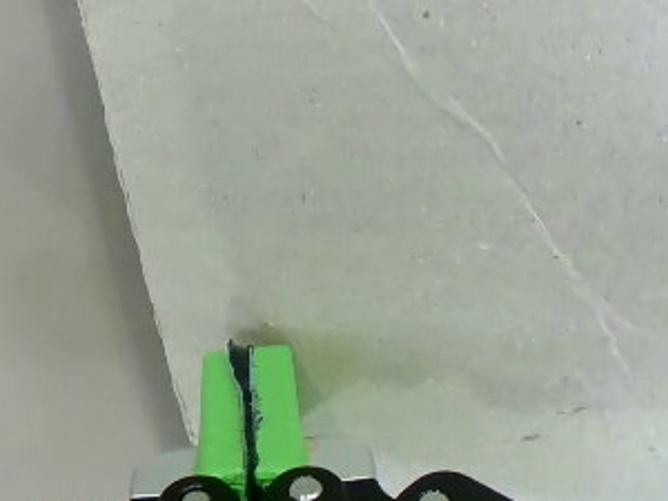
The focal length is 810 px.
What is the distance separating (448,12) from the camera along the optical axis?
0.13 m

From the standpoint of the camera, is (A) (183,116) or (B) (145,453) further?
(B) (145,453)

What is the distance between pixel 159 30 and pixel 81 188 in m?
0.07

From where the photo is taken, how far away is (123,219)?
19.0 centimetres

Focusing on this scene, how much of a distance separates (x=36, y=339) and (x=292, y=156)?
3.91 inches

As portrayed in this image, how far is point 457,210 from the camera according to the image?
14.3 cm

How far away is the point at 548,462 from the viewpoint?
16.3 centimetres

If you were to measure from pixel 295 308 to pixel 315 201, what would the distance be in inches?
0.86

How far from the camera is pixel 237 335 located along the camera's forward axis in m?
0.16

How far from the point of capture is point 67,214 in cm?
18.7

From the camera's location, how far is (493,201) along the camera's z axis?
0.14m

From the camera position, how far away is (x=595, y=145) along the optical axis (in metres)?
0.14

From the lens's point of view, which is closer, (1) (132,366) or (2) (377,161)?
(2) (377,161)

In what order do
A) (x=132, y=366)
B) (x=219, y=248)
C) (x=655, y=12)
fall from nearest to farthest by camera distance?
(x=655, y=12)
(x=219, y=248)
(x=132, y=366)

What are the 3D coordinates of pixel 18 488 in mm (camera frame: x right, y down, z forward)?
(-90, 72, 219)

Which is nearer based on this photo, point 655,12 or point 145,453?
point 655,12

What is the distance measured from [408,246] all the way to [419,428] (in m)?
0.04

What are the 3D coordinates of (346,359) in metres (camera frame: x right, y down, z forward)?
(0.003, 0.021, 0.156)

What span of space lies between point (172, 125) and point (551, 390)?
0.292 feet

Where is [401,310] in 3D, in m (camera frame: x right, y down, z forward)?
(0.013, 0.011, 0.151)

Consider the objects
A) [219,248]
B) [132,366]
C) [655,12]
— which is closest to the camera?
[655,12]

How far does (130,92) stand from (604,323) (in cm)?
9.8

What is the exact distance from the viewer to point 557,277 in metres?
0.15
